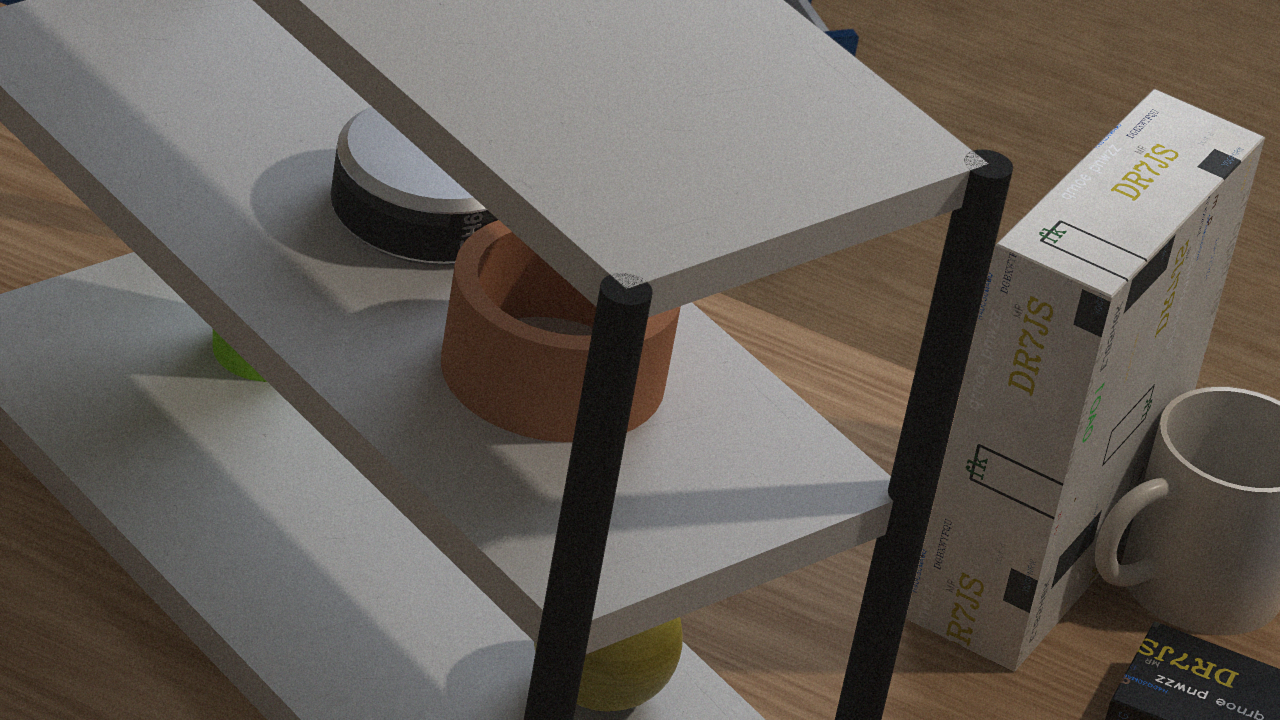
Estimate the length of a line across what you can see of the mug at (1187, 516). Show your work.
Actual size ≈ 11.1 cm
Opposite edges: (1187, 392), (1187, 629)
Size in pixels = 629 - 392 = 237 px
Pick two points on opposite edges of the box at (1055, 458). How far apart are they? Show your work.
Actual size ≈ 27.2 cm
Opposite edges: (998, 663), (1158, 91)
Size in pixels = √((1158 - 998)² + (663 - 91)²) = 594 px
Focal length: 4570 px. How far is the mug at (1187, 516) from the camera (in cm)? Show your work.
Depth = focal length × actual size / size in pixels = 4570 × 11.1 / 237 = 214.0 cm
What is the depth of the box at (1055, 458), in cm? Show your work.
Depth = focal length × actual size / size in pixels = 4570 × 27.2 / 594 = 209.3 cm
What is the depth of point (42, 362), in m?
2.136
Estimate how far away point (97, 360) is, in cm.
214.4
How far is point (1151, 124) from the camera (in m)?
2.074
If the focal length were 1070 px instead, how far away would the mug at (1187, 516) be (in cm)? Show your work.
Depth = focal length × actual size / size in pixels = 1070 × 11.1 / 237 = 50.1 cm
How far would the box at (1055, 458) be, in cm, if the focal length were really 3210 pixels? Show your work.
Depth = focal length × actual size / size in pixels = 3210 × 27.2 / 594 = 147.0 cm
